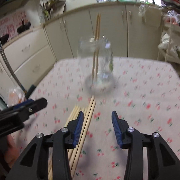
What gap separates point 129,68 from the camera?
0.26 m

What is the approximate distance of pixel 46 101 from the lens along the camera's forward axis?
13.6cm

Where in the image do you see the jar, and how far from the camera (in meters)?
[98,66], 0.185 meters

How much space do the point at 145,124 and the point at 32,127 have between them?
0.858 ft

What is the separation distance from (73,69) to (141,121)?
0.28 meters

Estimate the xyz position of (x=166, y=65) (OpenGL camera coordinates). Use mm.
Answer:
(287, 96, -221)

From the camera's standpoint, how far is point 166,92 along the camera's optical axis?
0.519 ft

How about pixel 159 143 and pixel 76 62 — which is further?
pixel 76 62

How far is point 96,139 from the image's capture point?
13.5 cm

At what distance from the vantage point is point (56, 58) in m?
1.34

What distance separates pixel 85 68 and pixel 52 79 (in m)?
0.15

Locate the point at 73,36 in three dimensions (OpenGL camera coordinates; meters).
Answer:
(-0.225, 0.670, -0.934)

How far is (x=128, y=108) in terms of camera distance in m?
0.16

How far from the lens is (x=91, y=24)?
737 millimetres

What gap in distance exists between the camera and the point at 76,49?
106.9 cm

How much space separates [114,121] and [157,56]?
972 mm

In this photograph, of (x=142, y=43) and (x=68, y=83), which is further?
(x=142, y=43)

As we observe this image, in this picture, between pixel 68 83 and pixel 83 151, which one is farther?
pixel 68 83
